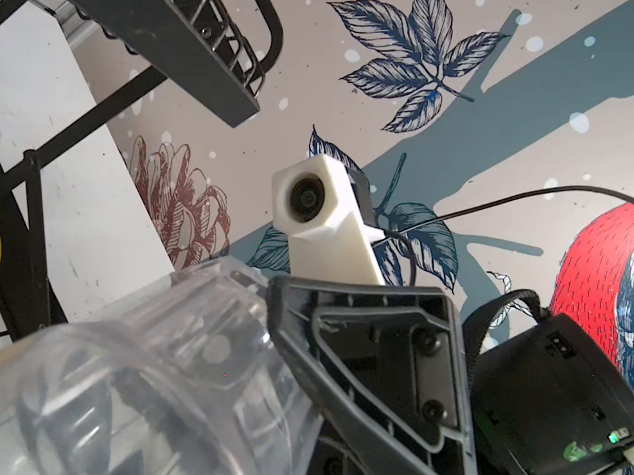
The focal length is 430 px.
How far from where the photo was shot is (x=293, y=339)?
0.103 meters

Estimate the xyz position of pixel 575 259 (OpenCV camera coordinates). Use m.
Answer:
(0.310, 0.029, 0.614)

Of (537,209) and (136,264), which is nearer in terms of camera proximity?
(136,264)

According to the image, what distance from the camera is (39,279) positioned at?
0.259 m

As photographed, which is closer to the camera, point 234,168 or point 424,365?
point 424,365

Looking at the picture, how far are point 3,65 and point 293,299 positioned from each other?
1.687 feet

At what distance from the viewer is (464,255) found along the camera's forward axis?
2.063 feet

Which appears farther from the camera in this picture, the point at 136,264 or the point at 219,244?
the point at 219,244

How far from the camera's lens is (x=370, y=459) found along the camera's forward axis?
0.391 ft

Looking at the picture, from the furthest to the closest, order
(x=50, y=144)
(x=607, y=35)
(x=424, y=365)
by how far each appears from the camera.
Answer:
(x=607, y=35), (x=50, y=144), (x=424, y=365)

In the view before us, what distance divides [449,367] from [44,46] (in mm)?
637

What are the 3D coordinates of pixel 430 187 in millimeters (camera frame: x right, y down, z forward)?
(143, -59, 627)

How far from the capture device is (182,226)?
2.234 feet

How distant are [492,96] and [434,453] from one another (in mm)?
557

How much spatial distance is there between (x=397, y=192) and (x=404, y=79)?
138 millimetres

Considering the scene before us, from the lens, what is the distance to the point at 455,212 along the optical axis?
2.052 feet

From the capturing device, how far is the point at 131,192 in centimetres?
59.1

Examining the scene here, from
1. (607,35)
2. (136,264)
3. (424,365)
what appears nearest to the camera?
(424,365)

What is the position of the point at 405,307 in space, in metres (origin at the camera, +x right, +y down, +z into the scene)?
(0.026, 0.021, 0.141)

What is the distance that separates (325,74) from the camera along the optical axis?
63.7 centimetres

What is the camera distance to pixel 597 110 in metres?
0.599

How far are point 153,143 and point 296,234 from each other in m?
0.554

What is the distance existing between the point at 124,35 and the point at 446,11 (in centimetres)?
57.5
